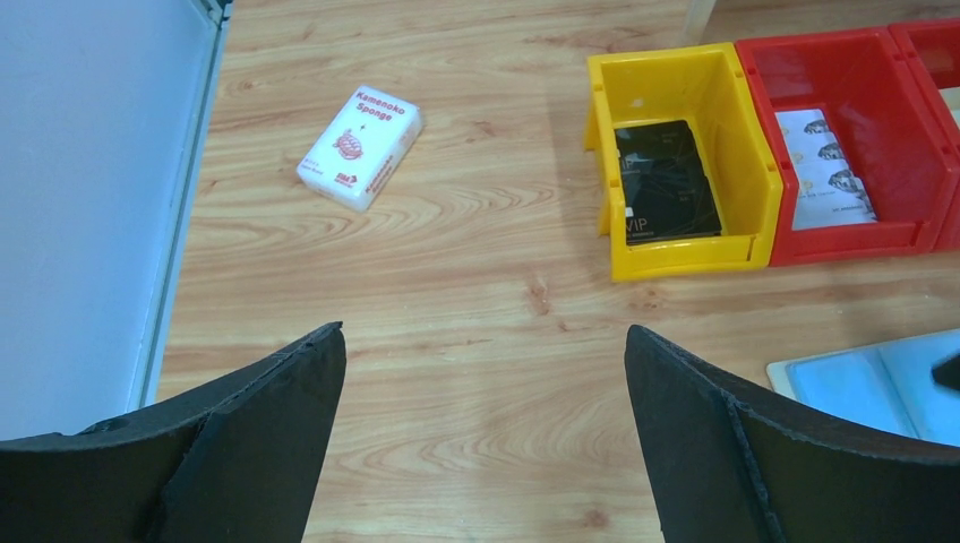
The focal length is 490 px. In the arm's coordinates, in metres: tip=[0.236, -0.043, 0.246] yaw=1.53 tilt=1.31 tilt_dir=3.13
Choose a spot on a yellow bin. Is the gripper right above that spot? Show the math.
Yellow bin: pixel (675, 84)
Where the gripper would land: (515, 428)
Error right in the picture ≈ 0.143 m
Error up in the picture ≈ 0.278 m
Picture right, in the arm's axes = (cos(yaw), sin(yaw)) = (cos(1.53), sin(1.53)) = (0.041, 0.999)
Picture up, in the arm's axes = (-sin(yaw), cos(yaw)) = (-0.999, 0.041)
Move = error right * picture right + error up * picture up = 0.143 * (0.041, 0.999) + 0.278 * (-0.999, 0.041) = (-0.272, 0.154) m
New position = tip + move = (0.236, -0.043) + (-0.272, 0.154) = (-0.036, 0.111) m
Distance to move = sqrt((-0.272)^2 + 0.154^2) = 0.313 m
Lined up (within 0.02 m)? 0.313 >= 0.02, so no
